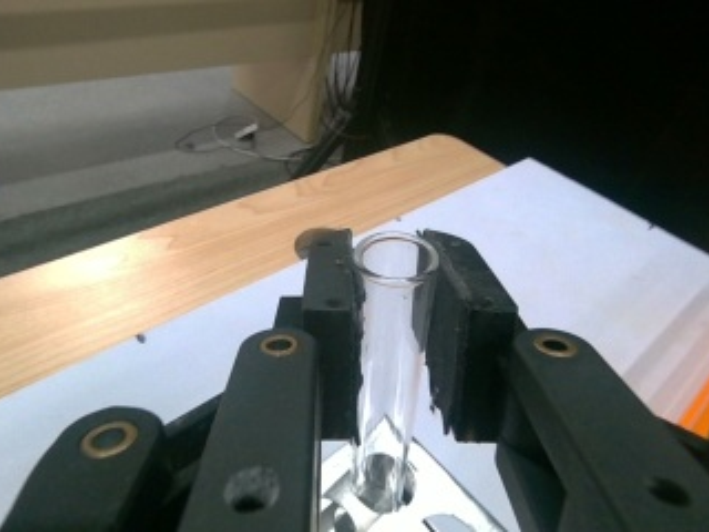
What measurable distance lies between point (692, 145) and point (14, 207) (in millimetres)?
1638

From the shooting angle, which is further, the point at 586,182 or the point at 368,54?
the point at 368,54

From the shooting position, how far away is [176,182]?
5.023 ft

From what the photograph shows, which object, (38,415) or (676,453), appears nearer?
(676,453)

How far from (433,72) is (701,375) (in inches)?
45.33

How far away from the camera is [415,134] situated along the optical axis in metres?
1.412

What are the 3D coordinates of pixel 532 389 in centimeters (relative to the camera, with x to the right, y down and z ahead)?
(2.5, 1.7, 6.8)

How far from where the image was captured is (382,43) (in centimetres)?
123.0

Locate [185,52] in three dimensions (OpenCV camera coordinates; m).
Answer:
(-0.486, -0.612, 1.354)

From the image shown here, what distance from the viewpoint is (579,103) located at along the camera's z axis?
103.9 centimetres

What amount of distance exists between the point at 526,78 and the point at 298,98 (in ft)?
3.072

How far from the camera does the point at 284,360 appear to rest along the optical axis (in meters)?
0.070

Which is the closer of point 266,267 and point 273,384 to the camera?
point 273,384

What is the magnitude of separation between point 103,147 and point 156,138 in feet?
0.603

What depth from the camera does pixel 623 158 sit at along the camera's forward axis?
99.8 cm

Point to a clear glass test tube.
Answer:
(391, 366)

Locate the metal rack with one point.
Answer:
(357,502)

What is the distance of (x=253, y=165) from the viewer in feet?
5.529

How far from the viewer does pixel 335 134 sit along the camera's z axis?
1449mm
